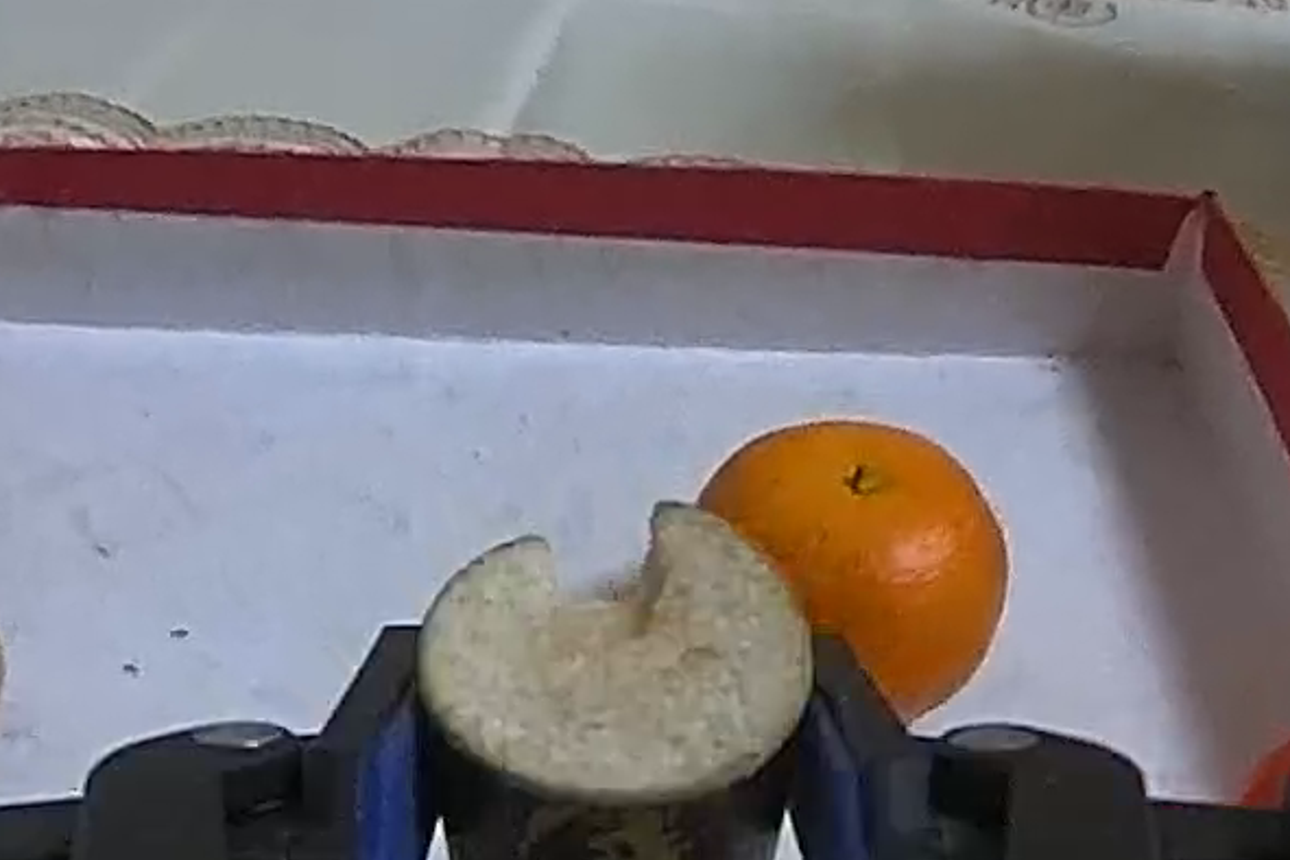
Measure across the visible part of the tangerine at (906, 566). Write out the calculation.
Physical size ≈ 4.0 cm
Edge pixels: (773, 430), (988, 650)
Size in the image = √((988 − 773)² + (650 − 430)²) = 308 px
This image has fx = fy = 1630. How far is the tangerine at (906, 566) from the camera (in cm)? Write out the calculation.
Distance from the camera = focal length × physical size / size in the image = 1630 × 4.0 / 308 = 21.2 cm
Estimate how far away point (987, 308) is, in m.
0.28
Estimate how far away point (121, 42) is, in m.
0.41
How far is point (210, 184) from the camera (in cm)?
28.2
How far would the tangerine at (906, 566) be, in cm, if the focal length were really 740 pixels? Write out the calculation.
Distance from the camera = focal length × physical size / size in the image = 740 × 4.0 / 308 = 9.6 cm
